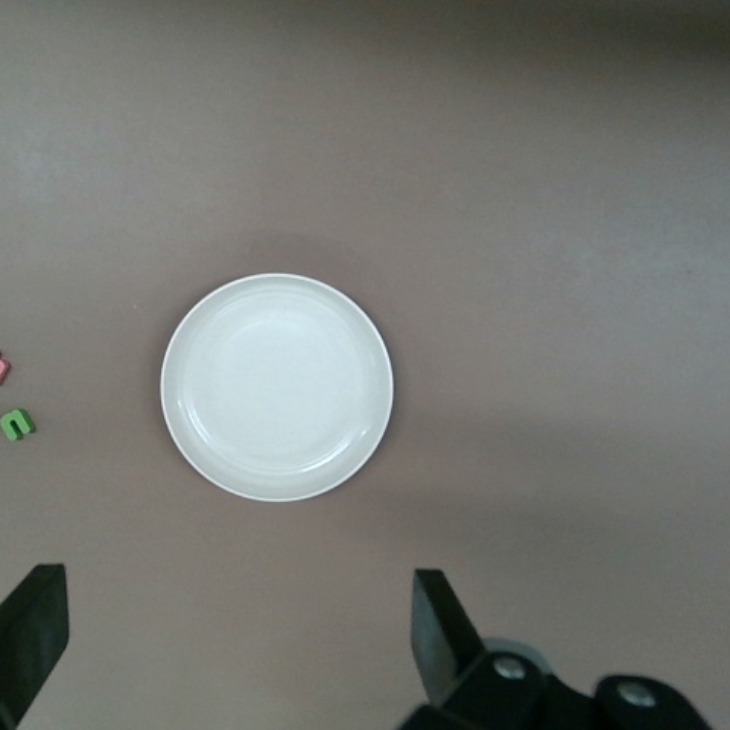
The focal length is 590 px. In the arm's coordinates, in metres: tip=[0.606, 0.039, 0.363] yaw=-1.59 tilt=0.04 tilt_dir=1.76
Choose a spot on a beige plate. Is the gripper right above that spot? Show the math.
Beige plate: pixel (277, 387)
Going straight down, the gripper lands at: (285, 384)
Offset right in the picture ≈ -0.007 m
Offset up in the picture ≈ -0.002 m
Picture right, in the arm's axes = (cos(yaw), sin(yaw)) = (cos(-1.59), sin(-1.59)) = (-0.019, -1.000)
Picture up, in the arm's axes = (-sin(yaw), cos(yaw)) = (1.000, -0.019)
Move = offset right * picture right + offset up * picture up = -0.007 * (-0.019, -1.000) + (-0.002) * (1.000, -0.019) = (-0.002, 0.007) m
Target = tip + move = (0.606, 0.039) + (-0.002, 0.007) = (0.604, 0.046) m
Length of the move = sqrt((-0.002)^2 + 0.007^2) = 0.007 m
Lined up (within 0.02 m)? 0.007 < 0.02, so yes
